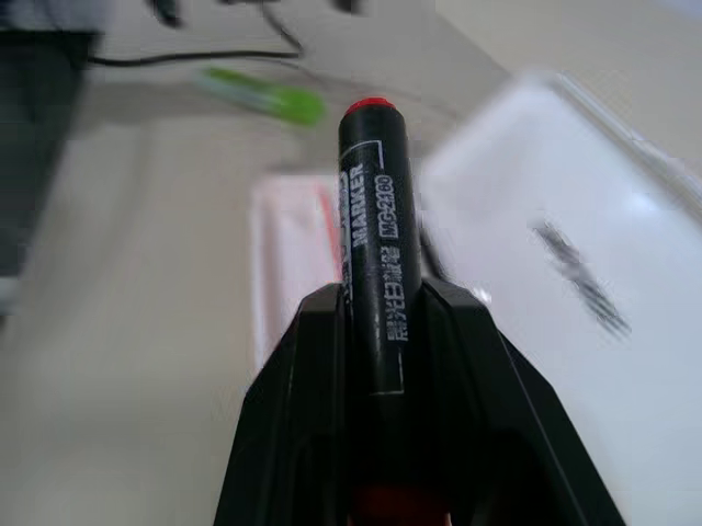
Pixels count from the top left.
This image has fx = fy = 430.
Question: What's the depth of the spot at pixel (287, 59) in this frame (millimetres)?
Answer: It's about 363 mm away.

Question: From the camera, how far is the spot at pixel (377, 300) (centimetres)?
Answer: I'd say 8.1 cm.

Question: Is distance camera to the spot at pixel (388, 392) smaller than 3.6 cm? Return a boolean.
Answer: False

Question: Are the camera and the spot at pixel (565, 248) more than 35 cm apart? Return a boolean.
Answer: False

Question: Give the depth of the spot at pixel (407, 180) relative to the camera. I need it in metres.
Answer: Somewhere near 0.100 m.

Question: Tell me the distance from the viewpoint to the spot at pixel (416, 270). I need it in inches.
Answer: It's roughly 3.4 in from the lens.

